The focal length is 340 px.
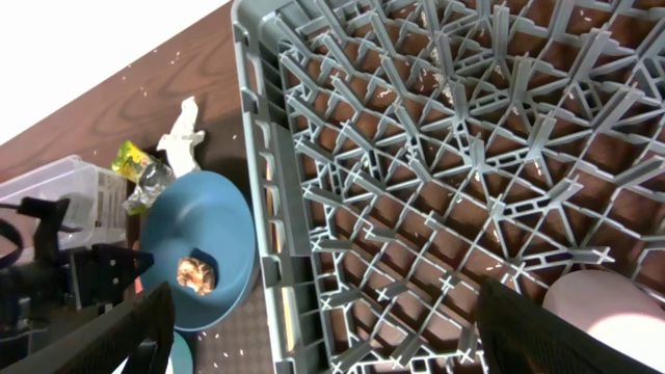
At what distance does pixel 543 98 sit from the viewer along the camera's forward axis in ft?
1.080

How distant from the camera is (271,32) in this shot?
0.456 meters

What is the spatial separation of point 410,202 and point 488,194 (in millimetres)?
76

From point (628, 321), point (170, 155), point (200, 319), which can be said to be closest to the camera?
point (628, 321)

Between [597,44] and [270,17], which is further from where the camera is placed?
[270,17]

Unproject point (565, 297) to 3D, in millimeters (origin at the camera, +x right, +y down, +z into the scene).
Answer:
(180, 85, 253)

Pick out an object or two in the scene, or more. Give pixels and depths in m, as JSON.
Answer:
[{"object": "grey rack", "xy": [447, 155], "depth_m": 0.360}, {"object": "pink cup", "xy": [613, 312], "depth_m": 0.207}]

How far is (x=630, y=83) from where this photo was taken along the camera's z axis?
0.983 ft

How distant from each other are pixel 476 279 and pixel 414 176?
12.2cm

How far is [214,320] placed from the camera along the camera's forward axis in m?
0.411

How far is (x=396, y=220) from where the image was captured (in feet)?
1.226

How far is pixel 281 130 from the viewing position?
0.420m

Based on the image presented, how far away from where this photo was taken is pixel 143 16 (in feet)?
1.839

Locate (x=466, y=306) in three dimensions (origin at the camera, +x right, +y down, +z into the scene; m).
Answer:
(0.135, 0.120, 0.331)

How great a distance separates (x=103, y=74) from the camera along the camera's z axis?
66.6 centimetres

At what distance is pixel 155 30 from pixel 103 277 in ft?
1.439

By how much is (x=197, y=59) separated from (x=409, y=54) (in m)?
0.369

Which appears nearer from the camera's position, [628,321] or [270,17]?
[628,321]
